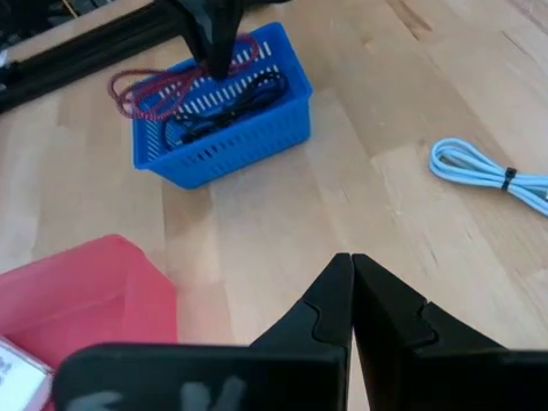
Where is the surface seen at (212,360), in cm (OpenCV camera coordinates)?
(-0.6, 1.5, 3.5)

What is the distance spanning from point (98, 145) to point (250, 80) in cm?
18.9

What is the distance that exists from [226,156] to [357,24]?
21.7 cm

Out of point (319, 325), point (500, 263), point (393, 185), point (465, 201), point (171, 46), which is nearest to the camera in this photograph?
point (319, 325)

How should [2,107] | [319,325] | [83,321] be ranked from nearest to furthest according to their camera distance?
[319,325] < [83,321] < [2,107]

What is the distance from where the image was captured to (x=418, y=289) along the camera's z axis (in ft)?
0.768

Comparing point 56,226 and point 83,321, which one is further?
point 56,226

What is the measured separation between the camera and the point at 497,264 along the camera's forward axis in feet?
0.737

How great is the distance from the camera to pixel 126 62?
1.663 ft

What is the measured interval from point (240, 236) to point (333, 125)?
0.429ft

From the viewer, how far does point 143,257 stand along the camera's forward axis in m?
0.264

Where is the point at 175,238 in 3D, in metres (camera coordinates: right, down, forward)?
(-0.084, 0.028, 0.325)

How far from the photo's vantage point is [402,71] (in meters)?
0.339

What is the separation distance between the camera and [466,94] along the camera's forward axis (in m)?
0.302

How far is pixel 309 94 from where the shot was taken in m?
0.282

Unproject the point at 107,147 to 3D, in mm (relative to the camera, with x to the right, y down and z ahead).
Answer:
(-181, -63, 422)

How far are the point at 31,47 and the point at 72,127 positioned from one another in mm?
240

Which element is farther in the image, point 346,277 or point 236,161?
point 236,161

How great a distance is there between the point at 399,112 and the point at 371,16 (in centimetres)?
14.7

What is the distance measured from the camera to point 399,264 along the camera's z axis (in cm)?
24.7

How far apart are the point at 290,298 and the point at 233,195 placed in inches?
4.34

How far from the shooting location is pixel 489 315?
21.1cm
